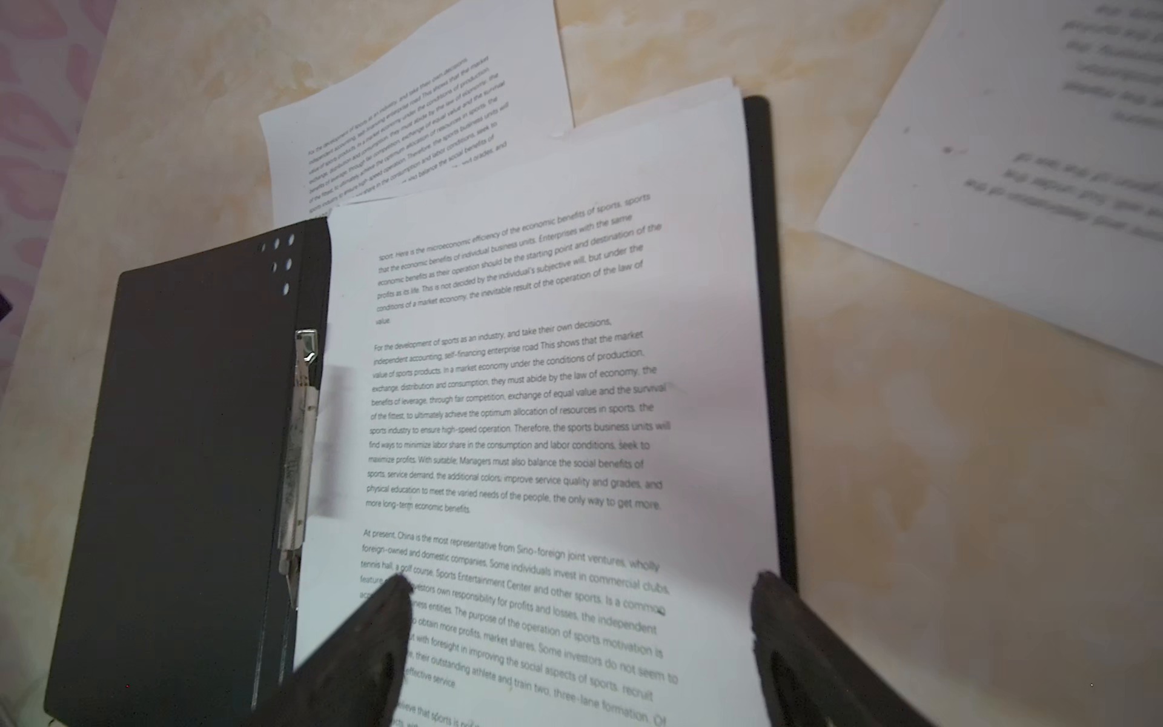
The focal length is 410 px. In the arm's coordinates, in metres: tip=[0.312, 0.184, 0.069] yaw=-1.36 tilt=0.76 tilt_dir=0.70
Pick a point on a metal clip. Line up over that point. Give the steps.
Metal clip: at (304, 400)
Where the gripper would land: (637, 544)
Offset right in the image ~ -0.171 m
Offset up in the image ~ 0.054 m
Image right, in the arm's axes = (cos(yaw), sin(yaw)) = (cos(-1.36), sin(-1.36)) = (0.209, -0.978)
Image up, in the arm's axes = (-sin(yaw), cos(yaw)) = (0.978, 0.209)
Move = offset right * image right + offset up * image up = -0.171 * (0.209, -0.978) + 0.054 * (0.978, 0.209) = (0.017, 0.179) m
New position = tip + move = (0.312, 0.184) + (0.017, 0.179) = (0.329, 0.363) m
Length of the move = sqrt(0.017**2 + 0.179**2) = 0.180 m
Lined up to begin with (within 0.02 m)? 0.180 >= 0.02, so no
